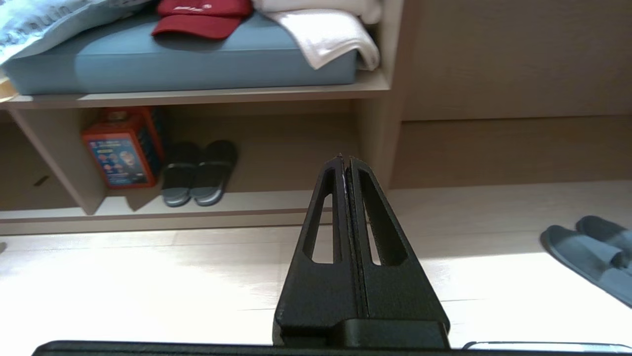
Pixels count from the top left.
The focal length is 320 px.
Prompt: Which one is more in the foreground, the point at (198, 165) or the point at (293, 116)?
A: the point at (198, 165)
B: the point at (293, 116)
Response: A: the point at (198, 165)

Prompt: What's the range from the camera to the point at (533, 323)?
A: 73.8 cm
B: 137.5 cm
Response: A: 73.8 cm

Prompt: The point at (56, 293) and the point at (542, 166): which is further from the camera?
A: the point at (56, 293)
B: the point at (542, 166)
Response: B: the point at (542, 166)

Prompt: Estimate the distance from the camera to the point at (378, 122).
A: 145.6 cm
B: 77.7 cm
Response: B: 77.7 cm

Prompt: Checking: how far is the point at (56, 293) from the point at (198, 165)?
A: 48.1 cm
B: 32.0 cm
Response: A: 48.1 cm

